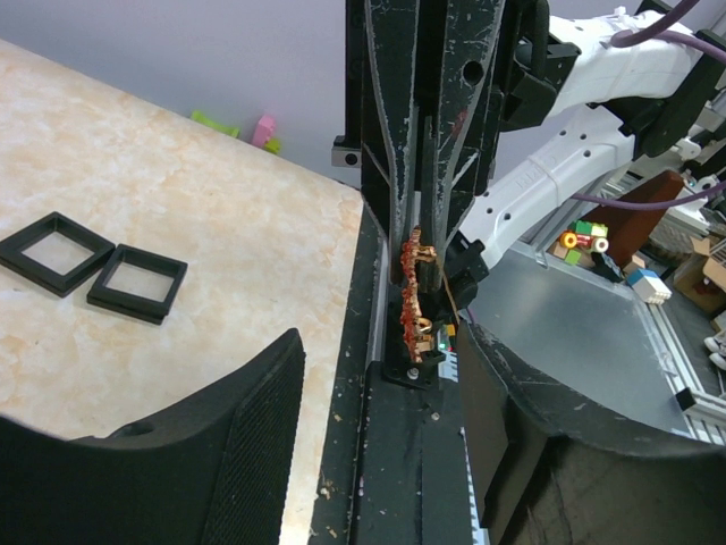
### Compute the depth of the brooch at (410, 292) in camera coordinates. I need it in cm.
16.2

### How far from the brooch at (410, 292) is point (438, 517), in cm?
36.4

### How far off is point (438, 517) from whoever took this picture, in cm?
44.8

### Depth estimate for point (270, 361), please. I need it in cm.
11.4

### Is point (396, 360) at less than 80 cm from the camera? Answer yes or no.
Yes.

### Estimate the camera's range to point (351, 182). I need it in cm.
84.7

